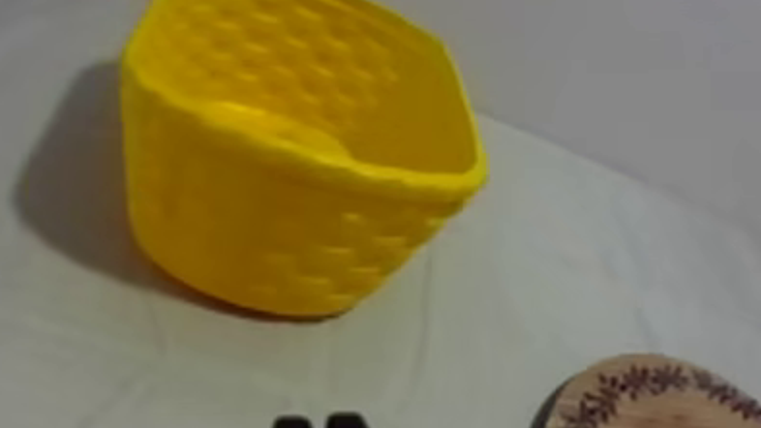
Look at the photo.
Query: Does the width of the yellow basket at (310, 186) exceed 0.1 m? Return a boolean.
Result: True
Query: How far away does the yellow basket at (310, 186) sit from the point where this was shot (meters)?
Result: 0.326 m
